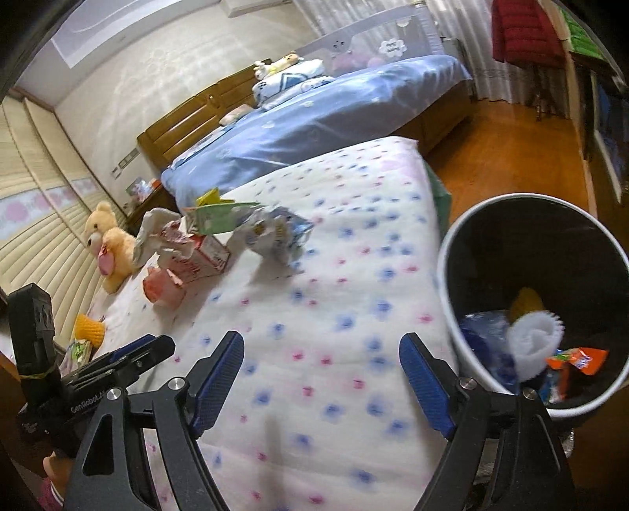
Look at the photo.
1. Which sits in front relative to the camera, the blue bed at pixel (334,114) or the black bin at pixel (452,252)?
Going with the black bin.
